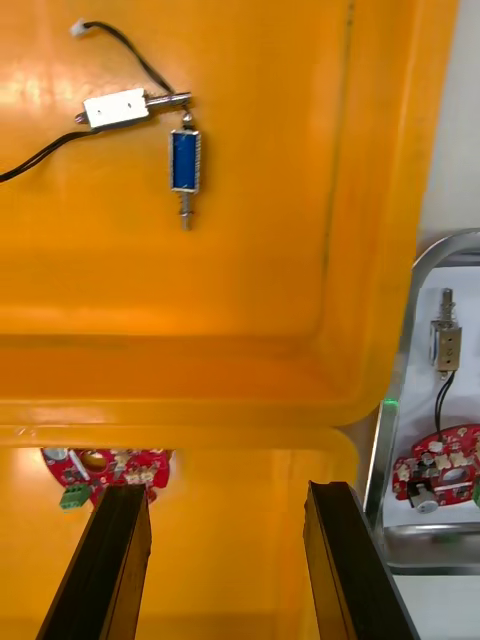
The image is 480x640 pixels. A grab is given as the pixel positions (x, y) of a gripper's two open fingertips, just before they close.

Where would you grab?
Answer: [[152, 181], [218, 184]]

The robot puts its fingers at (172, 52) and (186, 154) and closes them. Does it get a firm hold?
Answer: No

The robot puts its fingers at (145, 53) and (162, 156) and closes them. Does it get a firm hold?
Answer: No

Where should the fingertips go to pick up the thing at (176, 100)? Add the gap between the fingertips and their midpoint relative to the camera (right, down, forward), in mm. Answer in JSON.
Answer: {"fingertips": [[123, 71], [142, 148]], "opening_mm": 37, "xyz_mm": [-50, -103, 201]}

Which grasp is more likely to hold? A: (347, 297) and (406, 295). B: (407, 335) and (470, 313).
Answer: B

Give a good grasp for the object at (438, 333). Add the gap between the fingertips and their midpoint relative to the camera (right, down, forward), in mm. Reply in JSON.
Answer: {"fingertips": [[412, 340], [468, 336]], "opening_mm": 37, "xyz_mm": [136, 18, 252]}

